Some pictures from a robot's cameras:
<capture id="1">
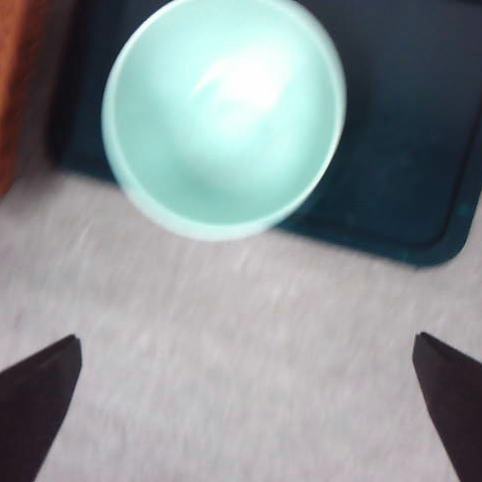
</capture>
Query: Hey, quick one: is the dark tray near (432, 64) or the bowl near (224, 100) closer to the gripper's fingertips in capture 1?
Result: the bowl
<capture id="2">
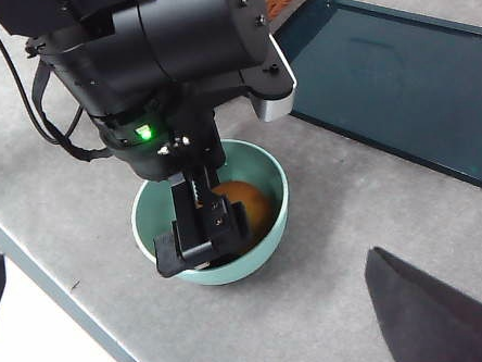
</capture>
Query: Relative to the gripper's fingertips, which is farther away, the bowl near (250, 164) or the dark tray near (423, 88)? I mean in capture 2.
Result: the dark tray
